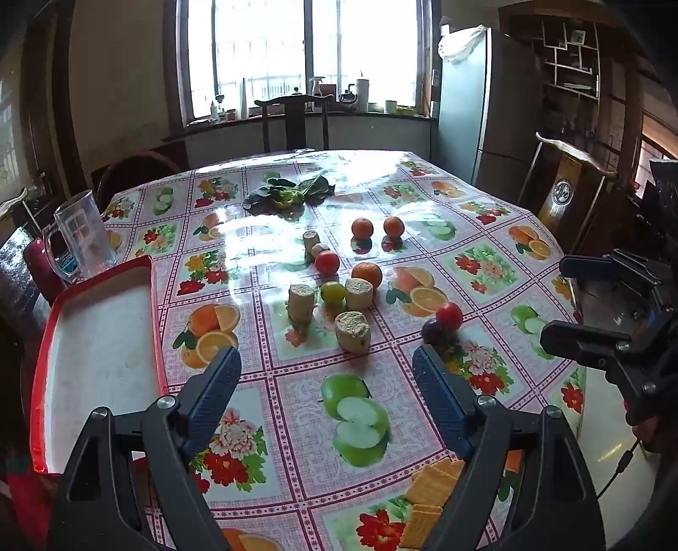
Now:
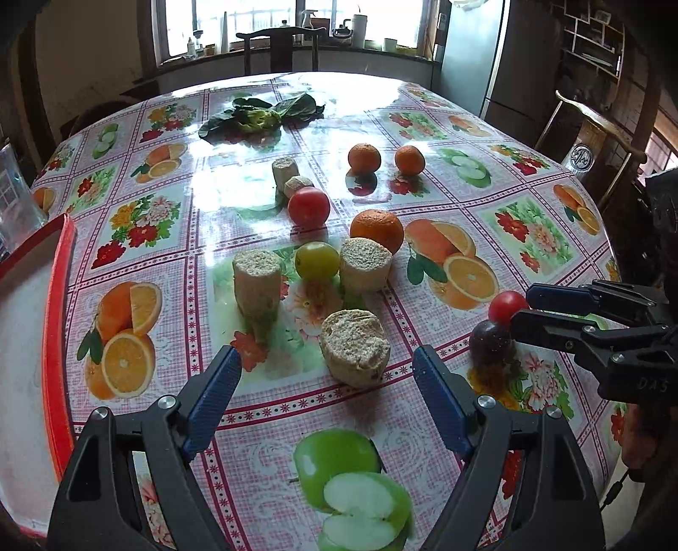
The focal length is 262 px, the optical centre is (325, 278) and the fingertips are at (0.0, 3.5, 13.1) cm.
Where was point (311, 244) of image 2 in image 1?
[329, 282]
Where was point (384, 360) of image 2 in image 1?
[367, 334]
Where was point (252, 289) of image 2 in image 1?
[299, 304]
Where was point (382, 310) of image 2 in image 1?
[369, 317]
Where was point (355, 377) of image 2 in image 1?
[353, 344]
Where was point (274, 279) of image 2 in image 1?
[311, 298]
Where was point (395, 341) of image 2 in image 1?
[376, 333]
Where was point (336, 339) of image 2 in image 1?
[342, 324]
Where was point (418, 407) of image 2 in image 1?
[390, 365]
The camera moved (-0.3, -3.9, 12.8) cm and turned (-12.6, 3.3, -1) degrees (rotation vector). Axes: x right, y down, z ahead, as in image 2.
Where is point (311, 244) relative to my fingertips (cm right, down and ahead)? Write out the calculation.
In image 1: (329, 282)
Lens distortion: small
Without the rotation = (329, 282) rotated by (12.6, -3.3, 1) degrees = (314, 224)
Disparity in y = 224 − 244 = -20 px
Pixels from centre = 224 − 278 = -54 px
Depth = (focal length × move down − pixels from centre × move ahead) ÷ disparity = (262 × (-3.9) − (-54) × 12.8) ÷ (-20) = (-1021.8 − (-691.2)) ÷ (-20) = -330.6 ÷ (-20) = 16.5 cm
Right of the camera = (x − centre x) × depth ÷ focal length = (311 − 325) × 16.5 ÷ 262 = -0.9 cm
Down from the camera = (y − centre y) × depth ÷ focal length = (244 − 278) × 16.5 ÷ 262 = -2.1 cm
From the fingertips = (right, down, depth) − fingertips = (-0.9, -2.1, 16.5) − (0.0, 3.5, 13.1) = (-0.9, -5.6, 3.4) cm
Would the fingertips close on that exact spot? no
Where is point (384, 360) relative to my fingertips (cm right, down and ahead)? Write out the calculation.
In image 1: (367, 334)
Lens distortion: small
Without the rotation = (367, 334) rotated by (12.6, -3.3, 1) degrees = (350, 276)
Disparity in y = 276 − 360 = -84 px
Pixels from centre = 276 − 278 = -2 px
Depth = (focal length × move down − pixels from centre × move ahead) ÷ disparity = (262 × (-3.9) − (-2) × 12.8) ÷ (-84) = (-1021.8 − (-25.6)) ÷ (-84) = -996.2 ÷ (-84) = 11.9 cm
Right of the camera ≈ 2.8 cm
Down from the camera ≈ 3.9 cm
From the fingertips = (right, down, depth) − fingertips = (2.8, 3.9, 11.9) − (0.0, 3.5, 13.1) = (2.8, 0.4, -1.2) cm
Would the fingertips close on that exact spot? maybe
